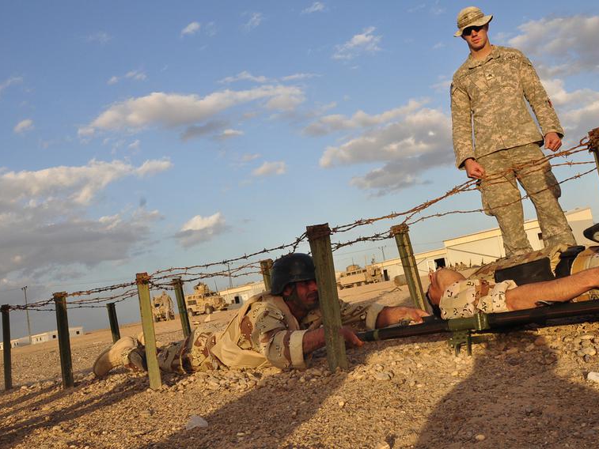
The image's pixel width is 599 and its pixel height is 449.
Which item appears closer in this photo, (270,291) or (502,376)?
(502,376)

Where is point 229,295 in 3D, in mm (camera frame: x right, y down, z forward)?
(-6576, 6708, 55760)

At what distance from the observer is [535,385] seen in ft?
12.5

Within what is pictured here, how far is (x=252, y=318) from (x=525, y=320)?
2.93 metres

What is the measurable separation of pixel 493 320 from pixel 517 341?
0.46 m

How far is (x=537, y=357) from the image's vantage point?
449 centimetres

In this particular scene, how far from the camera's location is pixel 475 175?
19.7 feet

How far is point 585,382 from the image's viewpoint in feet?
12.0

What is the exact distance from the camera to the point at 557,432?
2.96 metres

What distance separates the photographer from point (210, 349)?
7.08m

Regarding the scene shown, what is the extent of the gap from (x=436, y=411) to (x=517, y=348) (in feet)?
4.92

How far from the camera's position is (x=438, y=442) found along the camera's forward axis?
321cm

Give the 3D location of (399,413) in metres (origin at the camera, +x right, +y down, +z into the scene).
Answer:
(0.66, 1.25, 3.84)

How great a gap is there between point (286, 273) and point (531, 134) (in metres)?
3.02

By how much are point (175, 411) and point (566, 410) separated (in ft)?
11.4

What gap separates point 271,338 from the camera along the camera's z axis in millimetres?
6162

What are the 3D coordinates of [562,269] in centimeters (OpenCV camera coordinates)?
(235, 40, 516)

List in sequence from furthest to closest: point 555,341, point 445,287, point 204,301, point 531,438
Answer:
point 204,301
point 445,287
point 555,341
point 531,438

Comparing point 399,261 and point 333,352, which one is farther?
point 399,261

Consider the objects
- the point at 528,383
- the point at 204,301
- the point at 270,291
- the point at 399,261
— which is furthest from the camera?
the point at 399,261

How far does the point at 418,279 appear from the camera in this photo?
350 inches

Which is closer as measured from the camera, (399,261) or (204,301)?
(204,301)

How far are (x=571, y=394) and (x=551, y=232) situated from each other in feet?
8.81
